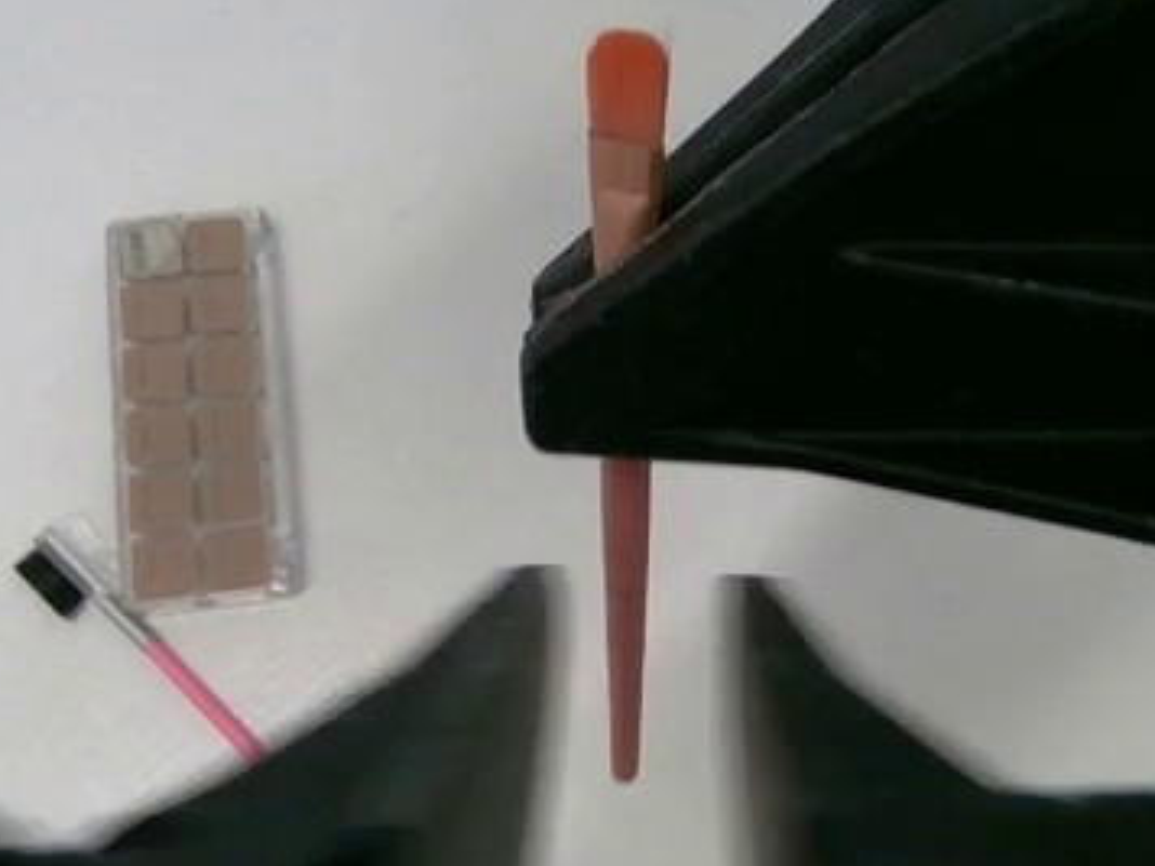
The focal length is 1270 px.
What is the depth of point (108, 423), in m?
0.397
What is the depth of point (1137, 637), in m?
0.427
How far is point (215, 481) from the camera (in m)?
0.388
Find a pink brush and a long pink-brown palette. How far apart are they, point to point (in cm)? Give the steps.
Pink brush: at (150, 647), depth ≈ 37.7 cm
Long pink-brown palette: at (196, 403), depth ≈ 39.5 cm
Difference across the image ≈ 7.4 cm
Depth difference = 39.5 − 37.7 = 1.8 cm
Straight-line distance = √(difference across the image² + depth difference²) = √(7.4² + 1.8²) = 7.6 cm
